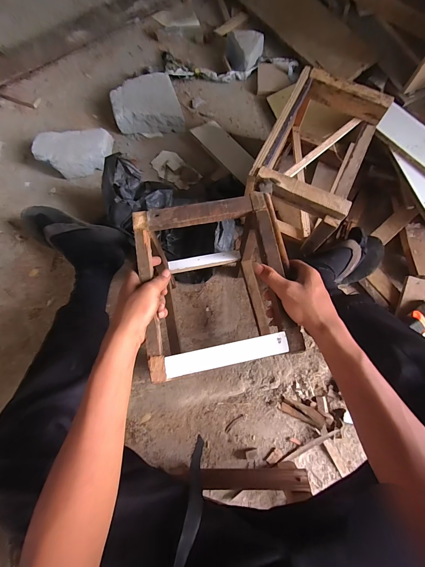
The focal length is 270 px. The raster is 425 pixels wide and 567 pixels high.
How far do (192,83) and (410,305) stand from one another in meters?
0.96

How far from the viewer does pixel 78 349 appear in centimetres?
53.1

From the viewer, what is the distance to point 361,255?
682 mm

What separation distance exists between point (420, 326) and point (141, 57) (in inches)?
49.25

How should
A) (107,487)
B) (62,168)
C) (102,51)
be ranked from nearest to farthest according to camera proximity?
1. (107,487)
2. (62,168)
3. (102,51)

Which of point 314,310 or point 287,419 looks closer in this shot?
point 314,310

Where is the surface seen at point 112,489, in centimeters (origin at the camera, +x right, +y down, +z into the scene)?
(-11.1, 22.8, 30.4)

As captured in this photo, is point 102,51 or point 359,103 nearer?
point 359,103

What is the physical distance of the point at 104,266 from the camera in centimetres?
67.3

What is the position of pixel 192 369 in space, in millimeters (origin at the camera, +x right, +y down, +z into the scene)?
(-26, 115, 368)

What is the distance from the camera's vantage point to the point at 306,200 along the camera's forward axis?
0.57 meters

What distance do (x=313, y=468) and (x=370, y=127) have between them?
82.9 cm

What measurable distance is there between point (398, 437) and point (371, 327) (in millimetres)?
255

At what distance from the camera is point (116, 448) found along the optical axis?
0.32 m

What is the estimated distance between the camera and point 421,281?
27.49 inches

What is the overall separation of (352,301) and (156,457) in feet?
1.93

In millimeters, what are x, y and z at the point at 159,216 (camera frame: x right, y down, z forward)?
(-83, -105, 429)

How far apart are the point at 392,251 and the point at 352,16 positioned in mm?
858

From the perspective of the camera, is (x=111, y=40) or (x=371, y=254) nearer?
(x=371, y=254)

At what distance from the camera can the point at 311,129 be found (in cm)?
84.9

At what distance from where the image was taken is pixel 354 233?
0.69m

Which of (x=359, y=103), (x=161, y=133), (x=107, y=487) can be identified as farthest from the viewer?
(x=161, y=133)

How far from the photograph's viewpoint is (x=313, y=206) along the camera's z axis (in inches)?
22.70
